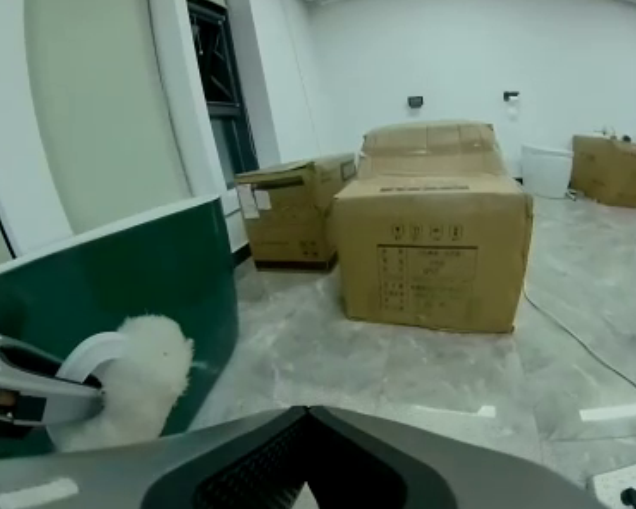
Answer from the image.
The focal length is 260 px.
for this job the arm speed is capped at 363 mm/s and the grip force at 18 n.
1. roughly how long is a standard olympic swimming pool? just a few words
50 metres long
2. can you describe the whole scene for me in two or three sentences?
it's a bright room with white walls and a shiny, pale marbled floor. a few cardboard boxes are sitting on the floor, and there's a white tub by the back wall. a thin cable runs across the floor on the right.
3. Calculate the distance from point x=494, y=236 to the tub near x=119, y=281. Measure in m.
0.83 m.
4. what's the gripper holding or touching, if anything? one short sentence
there's something white and fluffy at the end of the grey and black part on the left.
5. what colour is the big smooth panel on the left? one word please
green
6. Can you tell how far point x=494, y=236 is from the camera in m?
0.60 m.
7. Quick one: depth of the tub near x=119, y=281 in m?
0.38 m.
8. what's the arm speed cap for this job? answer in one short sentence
the arm speed is capped at 363 mm/s.
9. Tell me how far into the scene point x=284, y=83 sits, measured from the camera. Measure in m.
2.04 m.
